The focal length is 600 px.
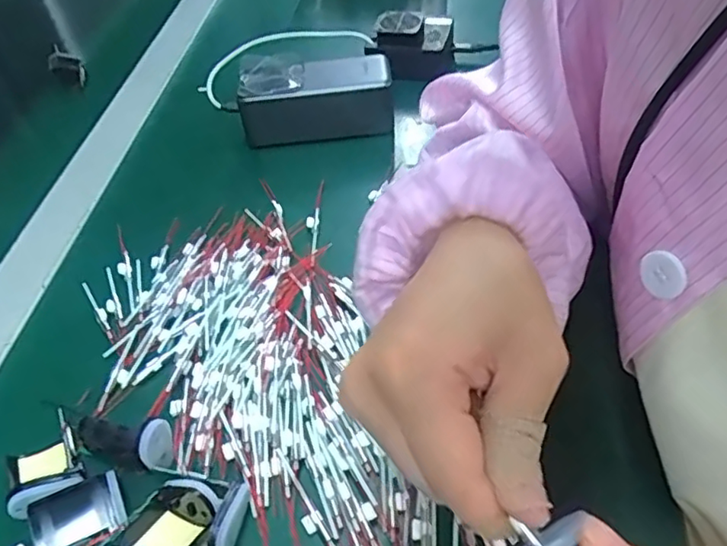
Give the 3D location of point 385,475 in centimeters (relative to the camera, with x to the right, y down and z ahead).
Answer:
(1.1, 10.6, 31.6)

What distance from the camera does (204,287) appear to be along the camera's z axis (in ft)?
1.330

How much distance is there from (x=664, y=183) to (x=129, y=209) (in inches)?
16.15

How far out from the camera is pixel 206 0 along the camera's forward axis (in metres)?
0.765

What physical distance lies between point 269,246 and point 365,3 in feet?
1.382

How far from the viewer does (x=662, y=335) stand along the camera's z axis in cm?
25.3

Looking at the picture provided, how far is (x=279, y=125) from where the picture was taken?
0.518 m

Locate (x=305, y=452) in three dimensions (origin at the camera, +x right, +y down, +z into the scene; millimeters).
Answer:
(-31, 97, 325)

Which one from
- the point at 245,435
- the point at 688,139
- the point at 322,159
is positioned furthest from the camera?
the point at 322,159

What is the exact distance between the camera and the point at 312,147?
52.8 cm

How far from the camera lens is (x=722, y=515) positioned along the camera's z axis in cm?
26.5

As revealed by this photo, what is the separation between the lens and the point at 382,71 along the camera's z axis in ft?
1.668

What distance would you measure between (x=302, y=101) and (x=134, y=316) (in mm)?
224

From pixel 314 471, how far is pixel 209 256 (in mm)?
183

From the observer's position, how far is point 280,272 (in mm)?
411

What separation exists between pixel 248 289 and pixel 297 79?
0.206m

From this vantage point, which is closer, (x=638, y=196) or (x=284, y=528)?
(x=638, y=196)

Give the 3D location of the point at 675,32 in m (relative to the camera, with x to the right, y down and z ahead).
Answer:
(0.134, -0.103, 0.258)

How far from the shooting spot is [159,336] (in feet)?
1.278

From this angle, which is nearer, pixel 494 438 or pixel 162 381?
pixel 494 438

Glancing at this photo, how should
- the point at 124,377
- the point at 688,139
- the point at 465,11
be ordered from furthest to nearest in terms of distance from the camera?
1. the point at 465,11
2. the point at 124,377
3. the point at 688,139

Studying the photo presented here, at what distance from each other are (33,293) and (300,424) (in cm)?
23.3

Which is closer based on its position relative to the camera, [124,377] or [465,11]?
[124,377]
